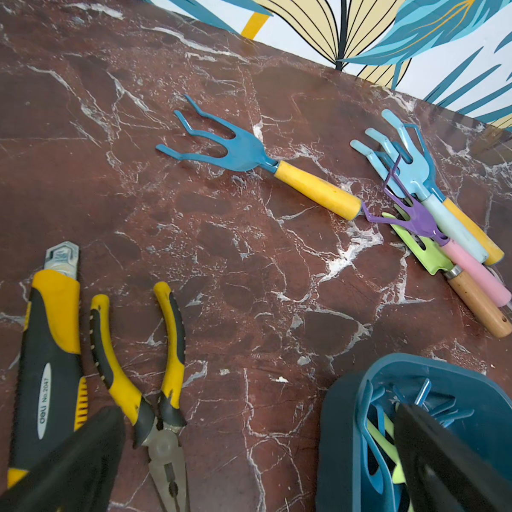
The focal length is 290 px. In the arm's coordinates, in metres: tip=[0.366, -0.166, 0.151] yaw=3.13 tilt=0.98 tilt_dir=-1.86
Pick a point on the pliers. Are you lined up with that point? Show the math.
Pliers: pixel (155, 425)
Spot straight below the gripper: (188, 410)
Gap right in the image: about -0.023 m
Gap up in the image: about -0.008 m
Image right, in the arm's axes = (cos(yaw), sin(yaw)) = (cos(3.13), sin(3.13)) = (-1.000, 0.012)
Image up, in the arm's axes = (-sin(yaw), cos(yaw)) = (-0.012, -1.000)
Move = gap right * image right + gap up * image up = -0.023 * (-1.000, 0.012) + (-0.008) * (-0.012, -1.000) = (0.023, 0.008) m
Goal = tip + move = (0.366, -0.166) + (0.023, 0.008) = (0.389, -0.158) m
Distance to move = sqrt(0.023^2 + 0.008^2) = 0.024 m
Lined up (within 0.02 m)? 0.024 >= 0.02, so no
